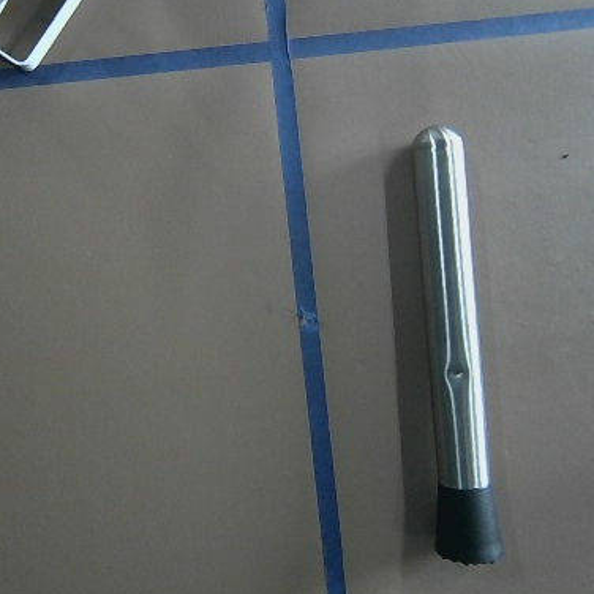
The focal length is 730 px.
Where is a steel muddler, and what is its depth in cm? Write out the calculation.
Location: (452, 364)
Opposite edges: (428, 128), (471, 564)
Size in the image = sqrt((471 - 428)^2 + (564 - 128)^2) = 438 px
Actual size ≈ 20.9 cm
Depth = focal length * actual size / size in the image = 730 * 20.9 / 438 = 34.8 cm
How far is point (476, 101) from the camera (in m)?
0.365
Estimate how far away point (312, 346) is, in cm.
36.5
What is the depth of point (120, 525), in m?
0.364
